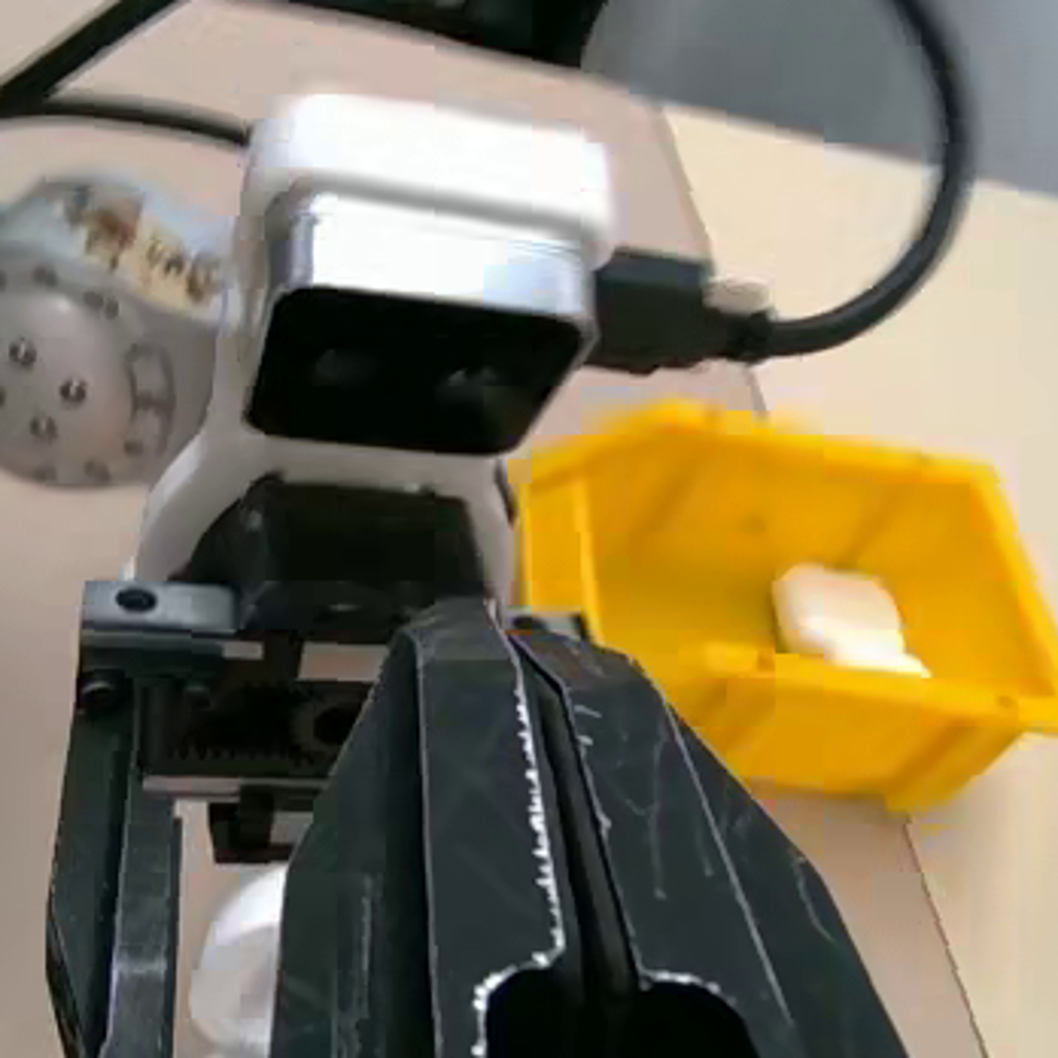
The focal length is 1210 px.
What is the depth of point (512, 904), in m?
0.06
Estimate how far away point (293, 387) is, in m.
0.16
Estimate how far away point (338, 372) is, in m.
0.15
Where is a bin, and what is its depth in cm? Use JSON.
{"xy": [679, 567], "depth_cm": 45.5}
